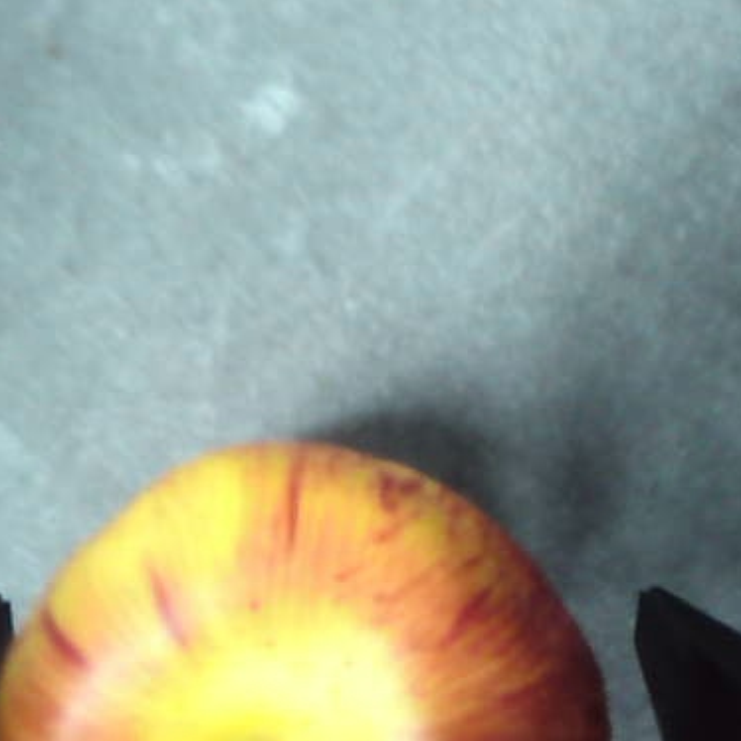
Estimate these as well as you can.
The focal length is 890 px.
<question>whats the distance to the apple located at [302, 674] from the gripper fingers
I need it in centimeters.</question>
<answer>3.7cm.</answer>
